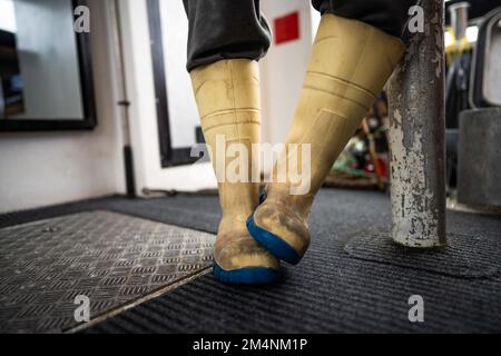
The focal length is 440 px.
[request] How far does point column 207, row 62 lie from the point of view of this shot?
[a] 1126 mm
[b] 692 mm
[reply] b
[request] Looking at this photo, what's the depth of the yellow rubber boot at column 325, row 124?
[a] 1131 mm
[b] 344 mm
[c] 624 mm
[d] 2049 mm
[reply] c
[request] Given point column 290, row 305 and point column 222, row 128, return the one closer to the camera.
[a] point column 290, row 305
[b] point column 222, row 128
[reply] a
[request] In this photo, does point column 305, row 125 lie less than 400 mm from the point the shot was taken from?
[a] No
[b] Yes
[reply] a
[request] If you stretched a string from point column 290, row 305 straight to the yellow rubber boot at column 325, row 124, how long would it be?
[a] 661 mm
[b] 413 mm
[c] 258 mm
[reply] c
